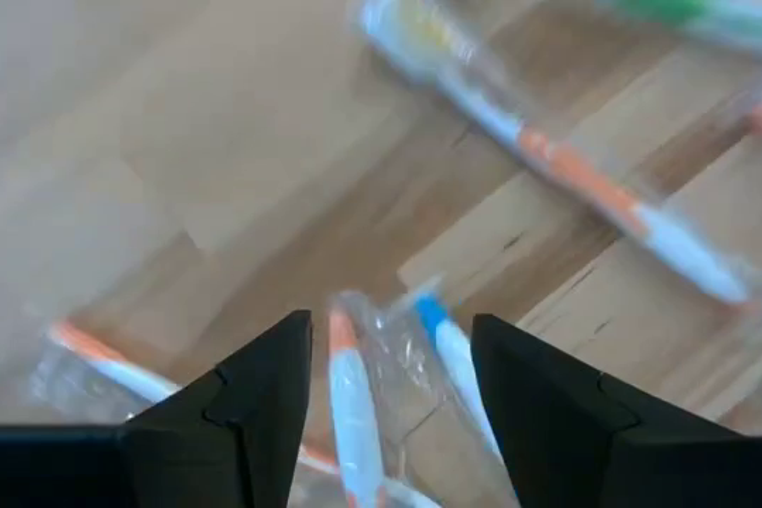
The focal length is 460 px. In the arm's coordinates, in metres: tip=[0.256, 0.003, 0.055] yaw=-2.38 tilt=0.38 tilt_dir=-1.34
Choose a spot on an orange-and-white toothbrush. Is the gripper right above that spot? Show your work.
Orange-and-white toothbrush: pixel (428, 44)
Spot straight below the gripper: (350, 309)
Gap right in the picture: about 0.025 m
Gap up in the picture: about 0.090 m
Picture right, in the arm's axes = (cos(yaw), sin(yaw)) = (cos(-2.38), sin(-2.38)) = (-0.724, -0.690)
Picture up, in the arm's axes = (-sin(yaw), cos(yaw)) = (0.690, -0.724)
Move = gap right * picture right + gap up * picture up = 0.025 * (-0.724, -0.690) + 0.090 * (0.690, -0.724) = (0.044, -0.082) m
Target = tip + move = (0.256, 0.003) + (0.044, -0.082) = (0.300, -0.079) m
Length of the move = sqrt(0.044^2 + (-0.082)^2) = 0.093 m
Lined up (within 0.02 m)? 0.093 >= 0.02, so no
